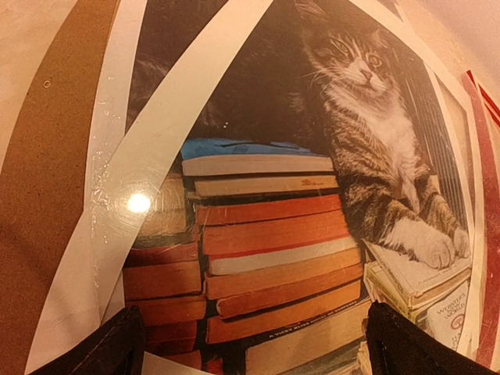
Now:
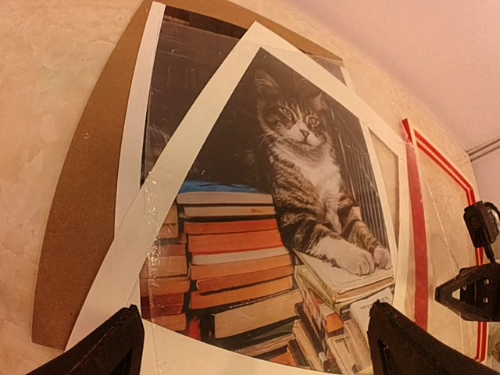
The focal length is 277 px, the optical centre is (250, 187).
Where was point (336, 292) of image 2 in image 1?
[413, 296]
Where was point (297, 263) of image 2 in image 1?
[367, 260]
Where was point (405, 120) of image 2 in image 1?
[468, 72]
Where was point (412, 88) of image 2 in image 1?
[467, 39]
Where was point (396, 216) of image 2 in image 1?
[471, 188]
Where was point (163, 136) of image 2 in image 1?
[162, 72]
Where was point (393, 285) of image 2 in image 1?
[469, 277]
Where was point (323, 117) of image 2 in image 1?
[385, 57]
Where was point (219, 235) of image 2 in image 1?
[254, 224]
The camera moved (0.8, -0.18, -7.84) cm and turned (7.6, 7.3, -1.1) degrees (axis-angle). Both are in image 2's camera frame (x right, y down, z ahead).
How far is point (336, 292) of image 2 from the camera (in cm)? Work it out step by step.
Match in image 1: (413, 296)
Lens distortion: too large to triangulate
Depth by eye ≈ 23.1 cm
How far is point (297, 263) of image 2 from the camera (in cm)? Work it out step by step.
Match in image 1: (367, 260)
Lens distortion: too large to triangulate
Depth by eye ≈ 22.2 cm
